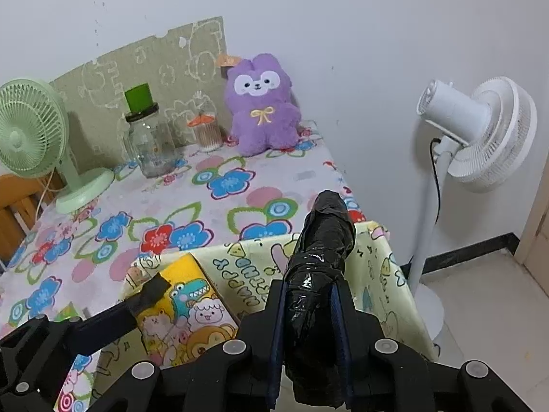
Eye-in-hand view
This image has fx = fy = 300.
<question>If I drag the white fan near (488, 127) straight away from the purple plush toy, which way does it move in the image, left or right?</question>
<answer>right</answer>
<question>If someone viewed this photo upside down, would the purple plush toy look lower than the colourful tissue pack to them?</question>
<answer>yes</answer>
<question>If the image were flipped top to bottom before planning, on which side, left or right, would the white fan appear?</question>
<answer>right</answer>
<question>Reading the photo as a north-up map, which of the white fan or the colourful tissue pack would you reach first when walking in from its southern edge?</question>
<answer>the colourful tissue pack</answer>
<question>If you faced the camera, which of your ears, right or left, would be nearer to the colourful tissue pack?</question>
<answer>right</answer>
